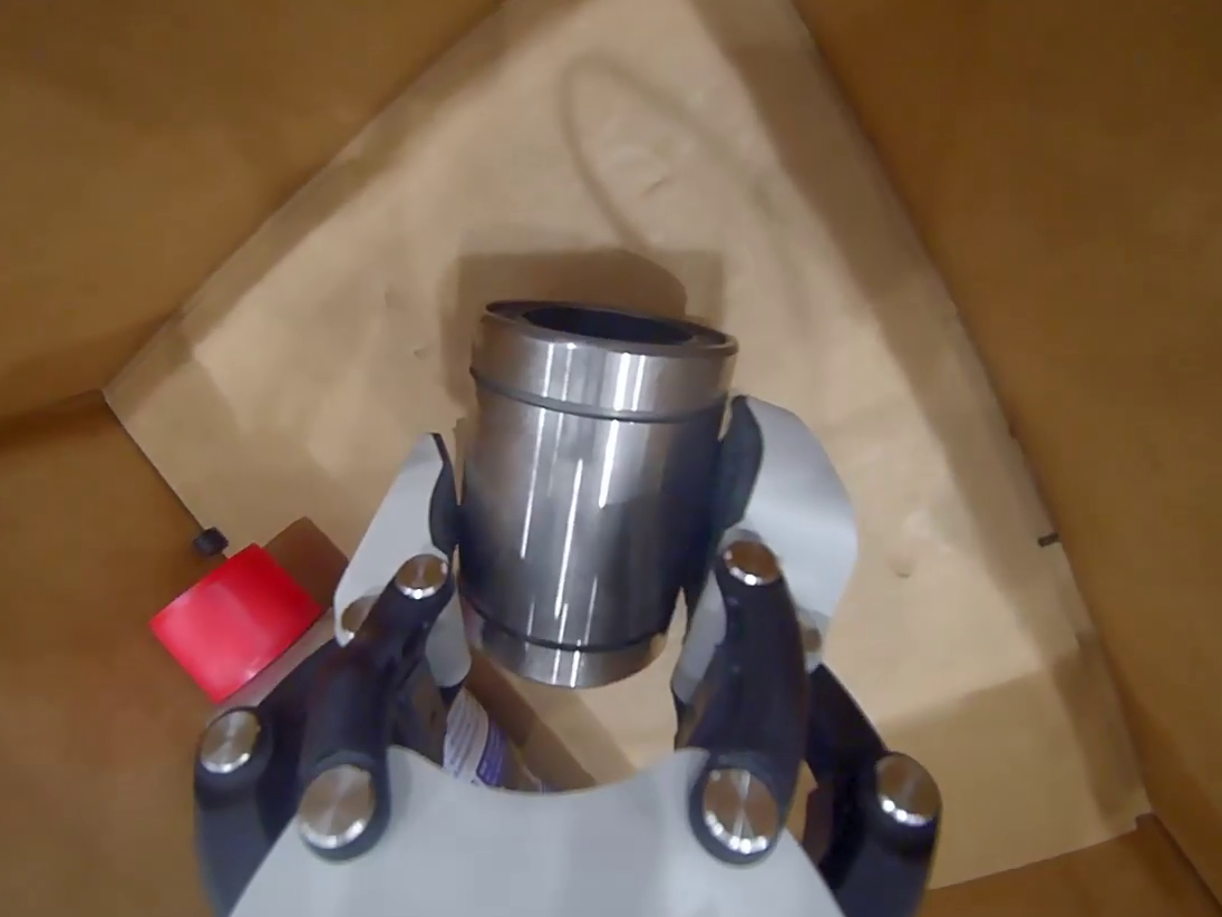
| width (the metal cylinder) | 4.7 centimeters |
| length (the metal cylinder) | 7.6 centimeters |
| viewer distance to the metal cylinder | 8.7 centimeters |
